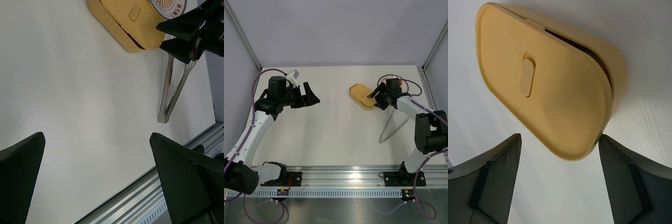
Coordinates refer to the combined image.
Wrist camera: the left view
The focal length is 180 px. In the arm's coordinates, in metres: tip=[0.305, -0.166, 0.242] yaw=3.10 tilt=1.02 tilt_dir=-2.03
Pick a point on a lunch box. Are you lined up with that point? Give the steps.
Lunch box: pixel (126, 23)
Where the gripper would land if lowered vertically: (31, 126)
Gap right in the picture ≈ 0.184 m
Gap up in the picture ≈ 0.229 m
Picture right, in the arm's axes = (cos(yaw), sin(yaw)) = (cos(3.10), sin(3.10)) = (-0.999, 0.042)
Picture up, in the arm's axes = (-sin(yaw), cos(yaw)) = (-0.042, -0.999)
Move = gap right · picture right + gap up · picture up = 0.184 · (-0.999, 0.042) + 0.229 · (-0.042, -0.999) = (-0.193, -0.221) m
Target = tip + move = (0.305, -0.166) + (-0.193, -0.221) = (0.112, -0.387) m
Length of the move = √((-0.193)² + (-0.221)²) = 0.293 m
Lined up (within 0.02 m)? 0.293 ≥ 0.02, so no
